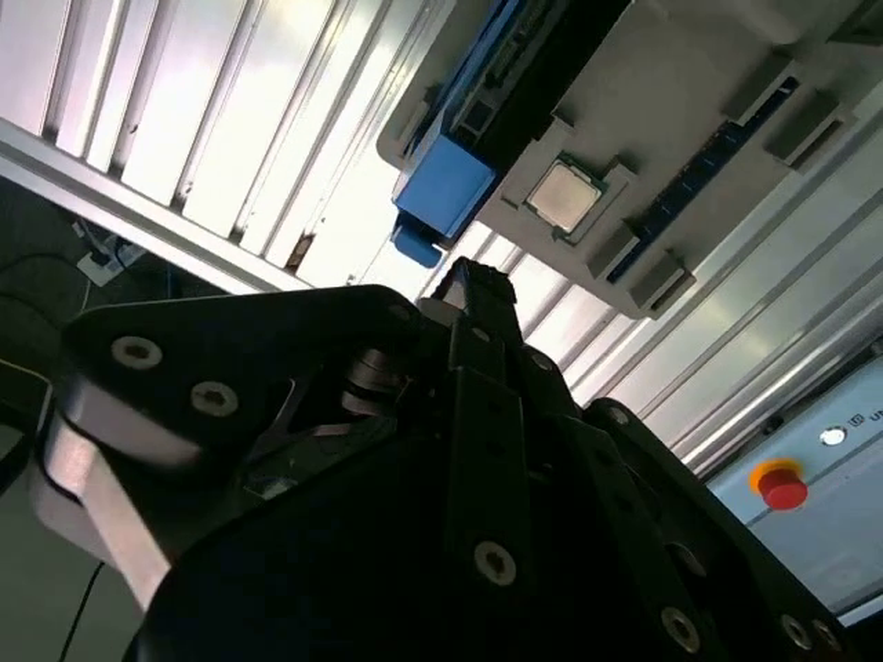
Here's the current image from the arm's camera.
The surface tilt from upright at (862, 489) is 88°.
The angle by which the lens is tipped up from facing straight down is 32°.
